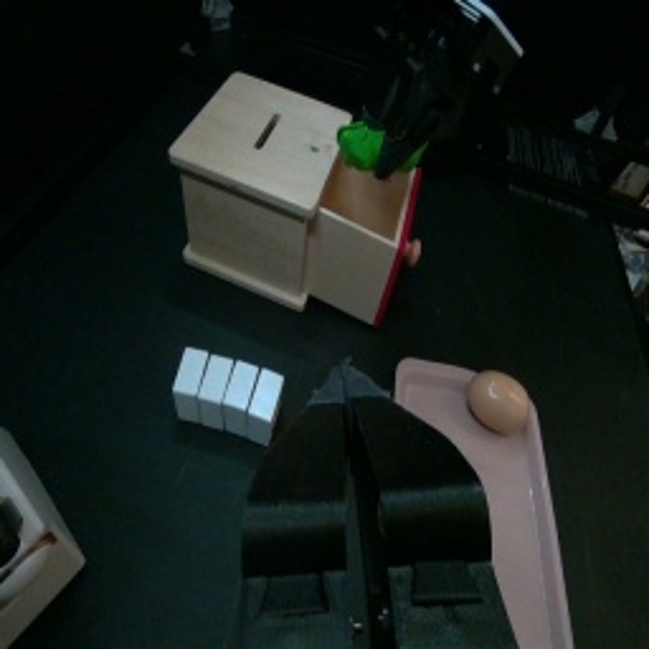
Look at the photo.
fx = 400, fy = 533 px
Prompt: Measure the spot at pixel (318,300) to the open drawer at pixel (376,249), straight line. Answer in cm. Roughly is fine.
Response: roughly 12 cm

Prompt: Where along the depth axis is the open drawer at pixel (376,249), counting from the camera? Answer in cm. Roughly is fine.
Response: roughly 43 cm

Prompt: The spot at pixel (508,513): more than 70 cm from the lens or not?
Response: no

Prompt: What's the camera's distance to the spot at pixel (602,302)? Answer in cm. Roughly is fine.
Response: roughly 60 cm

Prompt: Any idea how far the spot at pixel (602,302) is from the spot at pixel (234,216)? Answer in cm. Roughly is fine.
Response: roughly 55 cm

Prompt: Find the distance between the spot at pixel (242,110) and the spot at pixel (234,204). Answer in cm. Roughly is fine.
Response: roughly 10 cm

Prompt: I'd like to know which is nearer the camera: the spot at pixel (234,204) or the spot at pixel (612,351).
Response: the spot at pixel (234,204)

